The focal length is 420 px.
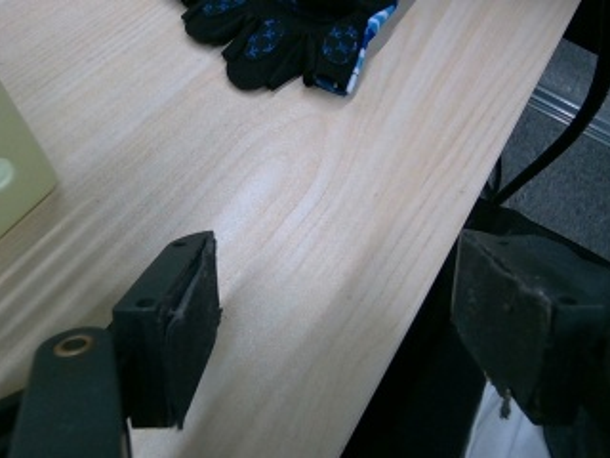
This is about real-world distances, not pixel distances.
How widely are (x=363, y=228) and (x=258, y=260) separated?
35 millimetres

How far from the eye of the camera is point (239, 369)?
0.11 m

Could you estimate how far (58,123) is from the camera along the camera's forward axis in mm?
137

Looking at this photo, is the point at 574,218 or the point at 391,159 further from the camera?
the point at 574,218

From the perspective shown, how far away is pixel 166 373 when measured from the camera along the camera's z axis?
6.6 centimetres

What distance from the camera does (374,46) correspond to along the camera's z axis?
17.4cm

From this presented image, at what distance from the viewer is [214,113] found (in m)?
0.15

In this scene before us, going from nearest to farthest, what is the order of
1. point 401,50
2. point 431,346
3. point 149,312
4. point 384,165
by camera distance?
point 149,312, point 384,165, point 401,50, point 431,346

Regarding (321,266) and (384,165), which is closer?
(321,266)

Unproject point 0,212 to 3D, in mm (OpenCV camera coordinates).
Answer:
(-82, -4, 110)

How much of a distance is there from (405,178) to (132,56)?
0.11m

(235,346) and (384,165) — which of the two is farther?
(384,165)

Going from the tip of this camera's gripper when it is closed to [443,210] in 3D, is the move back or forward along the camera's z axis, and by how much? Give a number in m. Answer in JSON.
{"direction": "forward", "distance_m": 0.027}

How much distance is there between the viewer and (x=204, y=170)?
0.447 ft

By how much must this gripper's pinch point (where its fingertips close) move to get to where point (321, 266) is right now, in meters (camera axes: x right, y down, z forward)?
(-0.005, 0.004, 0.013)

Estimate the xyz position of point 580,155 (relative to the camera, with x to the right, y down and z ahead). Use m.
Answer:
(0.786, -0.209, 1.171)

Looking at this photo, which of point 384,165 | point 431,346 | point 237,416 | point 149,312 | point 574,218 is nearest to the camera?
point 149,312

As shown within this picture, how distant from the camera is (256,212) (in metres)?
0.13

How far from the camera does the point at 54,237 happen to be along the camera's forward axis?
0.12m

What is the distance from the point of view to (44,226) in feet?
0.40

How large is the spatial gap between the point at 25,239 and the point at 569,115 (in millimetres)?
1451

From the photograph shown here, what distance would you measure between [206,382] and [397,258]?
6.7 cm

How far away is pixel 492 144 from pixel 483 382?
0.372 ft

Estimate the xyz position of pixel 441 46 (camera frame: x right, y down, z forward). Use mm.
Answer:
(59, -79, 179)

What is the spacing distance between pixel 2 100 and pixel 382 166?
0.359ft

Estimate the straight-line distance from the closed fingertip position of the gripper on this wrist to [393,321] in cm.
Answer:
2.6

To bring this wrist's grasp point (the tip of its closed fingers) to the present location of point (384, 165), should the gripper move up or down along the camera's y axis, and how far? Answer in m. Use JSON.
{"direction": "up", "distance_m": 0.030}
